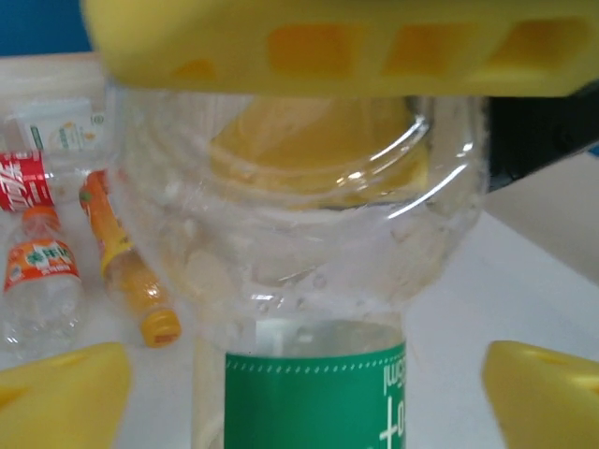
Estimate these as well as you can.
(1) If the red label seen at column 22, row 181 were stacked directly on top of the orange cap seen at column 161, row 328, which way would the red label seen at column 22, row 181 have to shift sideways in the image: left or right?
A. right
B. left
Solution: A
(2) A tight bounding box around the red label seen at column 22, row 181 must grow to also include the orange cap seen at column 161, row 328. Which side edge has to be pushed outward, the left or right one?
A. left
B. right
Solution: B
